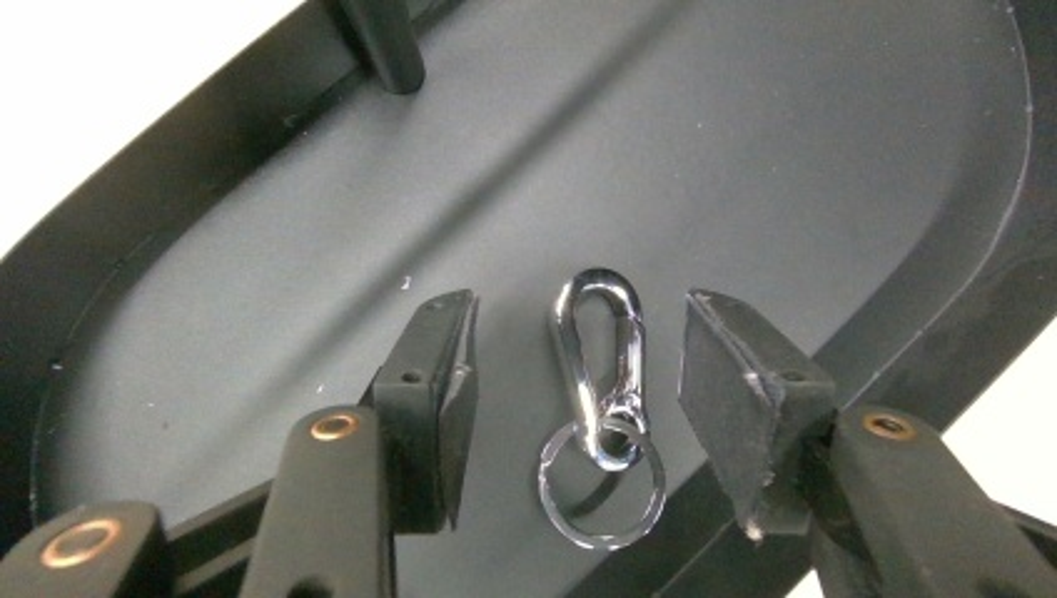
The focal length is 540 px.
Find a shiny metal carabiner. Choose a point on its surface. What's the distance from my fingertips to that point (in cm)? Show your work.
Where the fingertips would meet: pixel (574, 335), depth ≈ 11.4 cm
Shiny metal carabiner: pixel (599, 280), depth ≈ 13.7 cm
Ahead = object depth - fingertip depth = 13.7 - 11.4 = 2.3 cm
Right of the fingertips ≈ 0.8 cm
Down from the fingertips ≈ -1.2 cm
Distance = √(ahead² + right² + down²) = √(2.3² + 0.8² + (-1.2)²) = 2.7 cm
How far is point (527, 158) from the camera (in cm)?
13.8
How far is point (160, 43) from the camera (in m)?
0.131
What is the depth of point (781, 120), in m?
0.143
